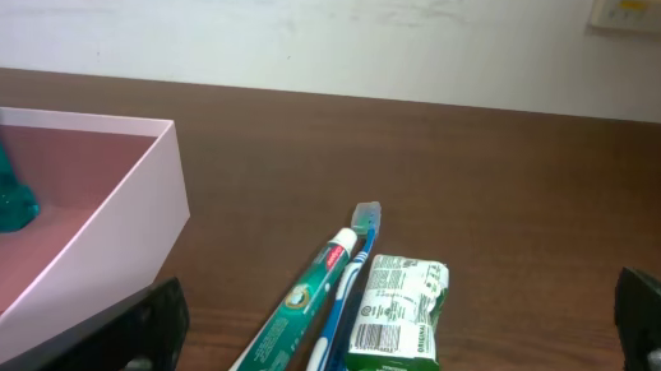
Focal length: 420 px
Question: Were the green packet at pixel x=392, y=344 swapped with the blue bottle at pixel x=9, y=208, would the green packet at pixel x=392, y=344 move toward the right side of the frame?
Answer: no

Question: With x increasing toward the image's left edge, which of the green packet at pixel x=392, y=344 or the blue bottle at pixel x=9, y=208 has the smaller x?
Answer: the green packet

